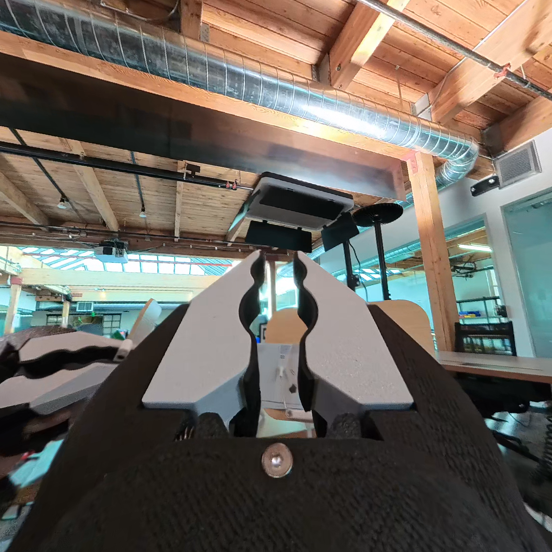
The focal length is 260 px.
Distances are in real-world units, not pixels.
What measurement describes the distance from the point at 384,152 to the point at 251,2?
1790 millimetres

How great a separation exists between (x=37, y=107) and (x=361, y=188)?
2740mm

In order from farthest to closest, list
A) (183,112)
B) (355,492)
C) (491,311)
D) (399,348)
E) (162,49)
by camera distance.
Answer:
1. (491,311)
2. (183,112)
3. (162,49)
4. (399,348)
5. (355,492)

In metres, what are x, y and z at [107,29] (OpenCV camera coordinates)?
(-0.936, -1.384, 1.500)

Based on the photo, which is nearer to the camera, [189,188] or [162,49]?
[162,49]

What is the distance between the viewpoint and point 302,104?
196.1cm

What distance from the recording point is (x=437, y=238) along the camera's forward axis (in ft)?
8.842

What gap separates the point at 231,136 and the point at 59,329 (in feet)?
7.945

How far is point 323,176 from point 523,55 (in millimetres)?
1756

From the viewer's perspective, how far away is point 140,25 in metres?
1.549

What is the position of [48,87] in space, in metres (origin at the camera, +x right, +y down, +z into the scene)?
(-1.672, -1.392, 1.984)

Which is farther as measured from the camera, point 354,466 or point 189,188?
point 189,188

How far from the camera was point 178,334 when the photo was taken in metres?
0.084

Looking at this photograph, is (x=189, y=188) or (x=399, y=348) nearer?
(x=399, y=348)

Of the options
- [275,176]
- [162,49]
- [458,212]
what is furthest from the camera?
[458,212]

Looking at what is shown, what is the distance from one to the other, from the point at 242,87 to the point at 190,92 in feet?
1.833

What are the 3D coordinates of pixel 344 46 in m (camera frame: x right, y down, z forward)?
(0.571, -1.882, 2.158)

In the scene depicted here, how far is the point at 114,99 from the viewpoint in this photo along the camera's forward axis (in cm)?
204.0

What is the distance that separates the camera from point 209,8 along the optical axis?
203.2 cm

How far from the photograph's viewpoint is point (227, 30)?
2.191 metres

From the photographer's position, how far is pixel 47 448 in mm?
583

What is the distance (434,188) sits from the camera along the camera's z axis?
9.241 ft

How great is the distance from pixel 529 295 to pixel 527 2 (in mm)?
2762
